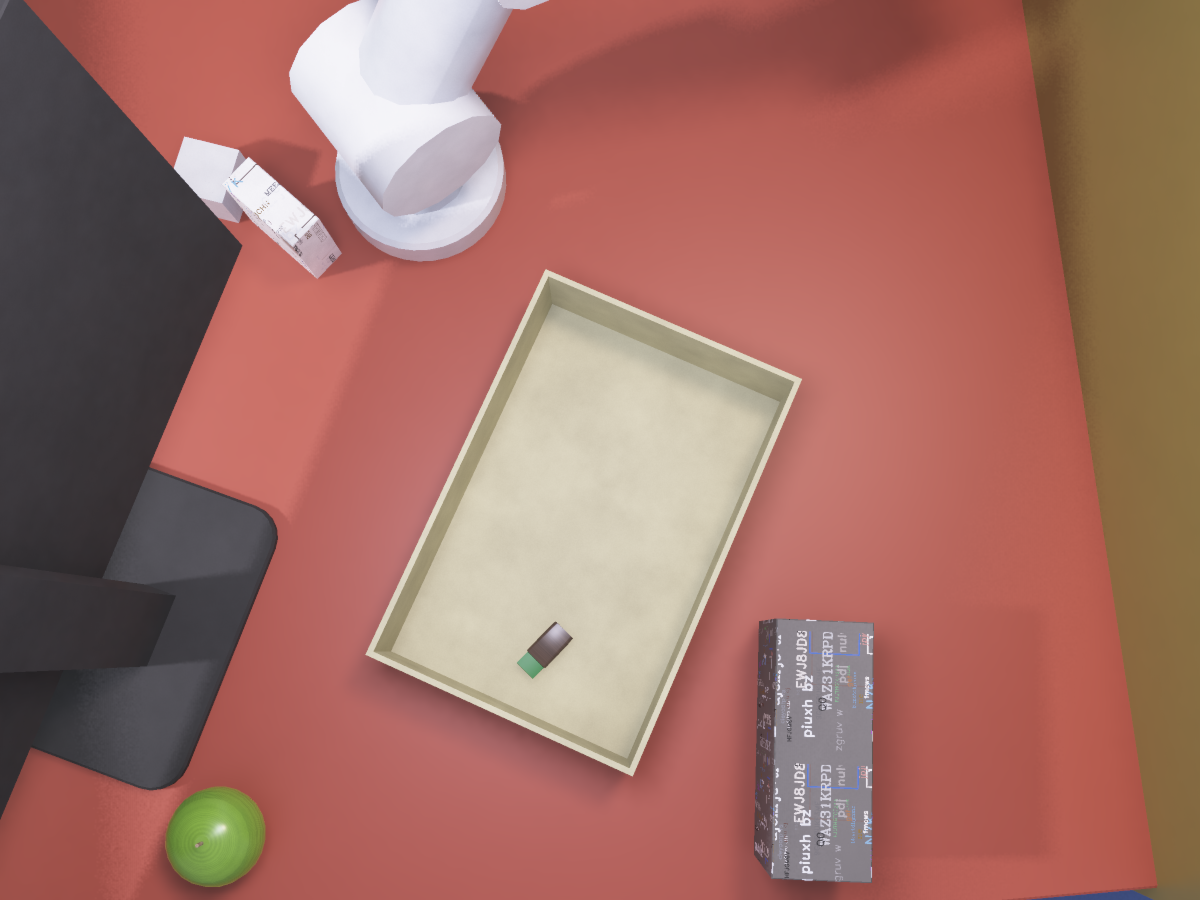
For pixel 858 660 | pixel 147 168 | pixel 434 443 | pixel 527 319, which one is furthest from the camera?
pixel 434 443

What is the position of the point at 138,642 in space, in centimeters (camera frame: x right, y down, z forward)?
(-32.8, 13.7, 86.6)

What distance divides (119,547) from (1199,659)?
76.2 cm

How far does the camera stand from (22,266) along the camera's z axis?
24.08 inches

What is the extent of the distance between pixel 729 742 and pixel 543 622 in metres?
0.163

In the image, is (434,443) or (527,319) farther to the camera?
(434,443)

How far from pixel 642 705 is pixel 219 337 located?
1.415 feet

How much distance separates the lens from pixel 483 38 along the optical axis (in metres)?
0.746

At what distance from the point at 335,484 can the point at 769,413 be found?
0.336 meters

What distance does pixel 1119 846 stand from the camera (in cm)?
88.8

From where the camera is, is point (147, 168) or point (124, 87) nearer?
point (147, 168)

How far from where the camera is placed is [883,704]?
2.967ft

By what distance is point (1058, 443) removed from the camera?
93.5 cm

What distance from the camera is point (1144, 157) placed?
809 mm

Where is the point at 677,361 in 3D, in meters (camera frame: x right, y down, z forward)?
(0.060, -0.068, 0.943)

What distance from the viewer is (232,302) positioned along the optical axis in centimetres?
95.4

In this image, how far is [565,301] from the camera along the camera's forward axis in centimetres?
92.6
